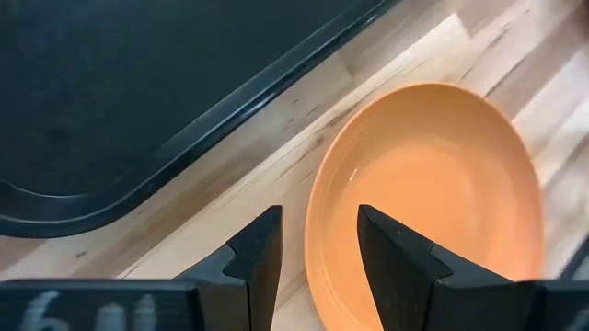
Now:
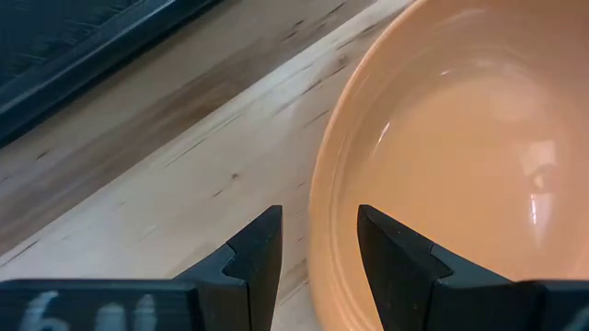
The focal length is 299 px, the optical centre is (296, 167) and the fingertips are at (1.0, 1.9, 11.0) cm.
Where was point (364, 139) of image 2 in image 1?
[342, 180]
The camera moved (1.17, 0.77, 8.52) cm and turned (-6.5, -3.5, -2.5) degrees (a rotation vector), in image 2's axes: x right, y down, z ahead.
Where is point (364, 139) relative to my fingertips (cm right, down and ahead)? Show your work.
In image 1: (342, 180)
Lens distortion: small
Corrected for the turn = (342, 180) rotated by (6.5, 3.5, 2.5) degrees = (361, 148)
Disparity in y = 148 - 139 = 9 px, too small to triangulate
Depth ≈ 15.5 cm
Right of the camera = (x - centre x) * depth / focal length = (364 - 296) * 15.5 / 299 = 3.5 cm
Down from the camera = (y - centre y) * depth / focal length = (139 - 167) * 15.5 / 299 = -1.5 cm
From the fingertips = (right, down, depth) - fingertips = (3.5, -1.5, 15.5) - (1.0, 1.9, 11.0) = (2.5, -3.4, 4.5) cm
If I closed now, would that point be between the fingertips? no
